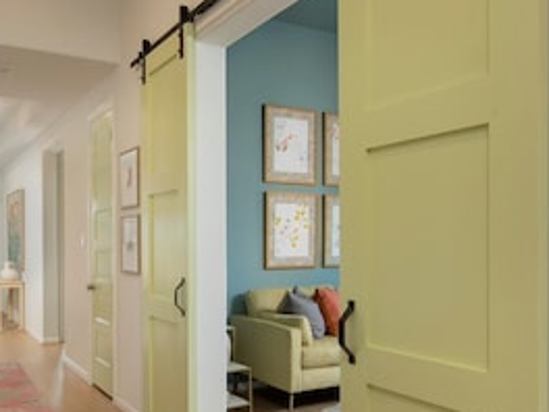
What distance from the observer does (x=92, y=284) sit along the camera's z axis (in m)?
4.53

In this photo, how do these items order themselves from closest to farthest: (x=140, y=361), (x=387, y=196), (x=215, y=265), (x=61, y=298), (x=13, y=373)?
(x=387, y=196), (x=215, y=265), (x=140, y=361), (x=13, y=373), (x=61, y=298)

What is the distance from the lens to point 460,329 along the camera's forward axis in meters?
1.53

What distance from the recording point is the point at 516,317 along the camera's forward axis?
1.42m

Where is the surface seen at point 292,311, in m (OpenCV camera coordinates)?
(0.11, 0.84, 4.35)

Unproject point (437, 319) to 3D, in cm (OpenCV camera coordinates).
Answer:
(44, 32, 159)

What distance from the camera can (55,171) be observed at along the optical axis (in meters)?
6.38

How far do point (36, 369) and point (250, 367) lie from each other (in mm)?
2390

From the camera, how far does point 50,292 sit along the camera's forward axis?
20.9ft

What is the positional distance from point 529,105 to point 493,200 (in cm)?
24

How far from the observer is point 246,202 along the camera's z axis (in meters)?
4.57

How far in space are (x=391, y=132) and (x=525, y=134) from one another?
0.40 m

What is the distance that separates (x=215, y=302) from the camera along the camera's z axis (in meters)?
2.96

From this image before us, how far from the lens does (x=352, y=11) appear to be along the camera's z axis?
1880 mm

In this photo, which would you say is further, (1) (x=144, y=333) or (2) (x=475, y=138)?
(1) (x=144, y=333)

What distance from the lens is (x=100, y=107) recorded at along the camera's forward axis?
4304mm

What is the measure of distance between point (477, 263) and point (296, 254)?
3325 millimetres

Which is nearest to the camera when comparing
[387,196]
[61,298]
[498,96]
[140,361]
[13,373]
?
[498,96]

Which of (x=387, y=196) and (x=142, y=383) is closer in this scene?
(x=387, y=196)

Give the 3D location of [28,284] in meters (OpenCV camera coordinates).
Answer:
(-3.46, 1.09, 7.11)

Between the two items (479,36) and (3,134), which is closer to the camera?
(479,36)

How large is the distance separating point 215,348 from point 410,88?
1815mm

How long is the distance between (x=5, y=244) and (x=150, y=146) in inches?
282
